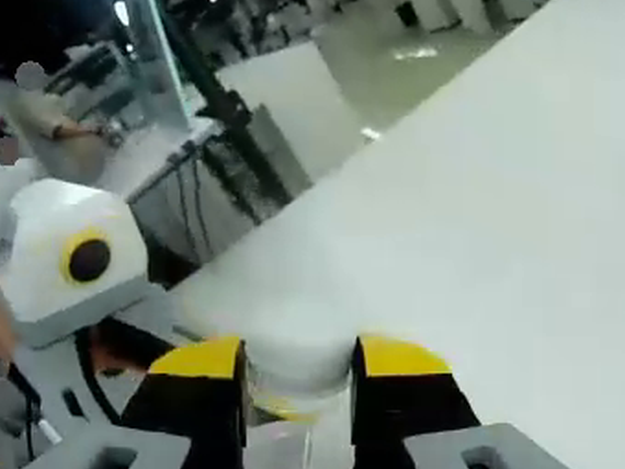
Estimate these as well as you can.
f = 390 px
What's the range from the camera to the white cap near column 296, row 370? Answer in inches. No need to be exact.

Maybe 4 in.

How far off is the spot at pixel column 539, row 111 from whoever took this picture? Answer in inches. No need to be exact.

I'd estimate 15 in.

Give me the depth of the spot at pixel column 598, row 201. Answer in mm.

It's roughly 251 mm from the lens.

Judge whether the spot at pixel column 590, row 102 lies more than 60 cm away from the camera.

no

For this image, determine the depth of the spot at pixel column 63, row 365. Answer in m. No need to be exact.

Close to 0.14 m.

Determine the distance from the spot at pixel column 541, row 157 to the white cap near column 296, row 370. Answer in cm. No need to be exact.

That's roughly 34 cm.

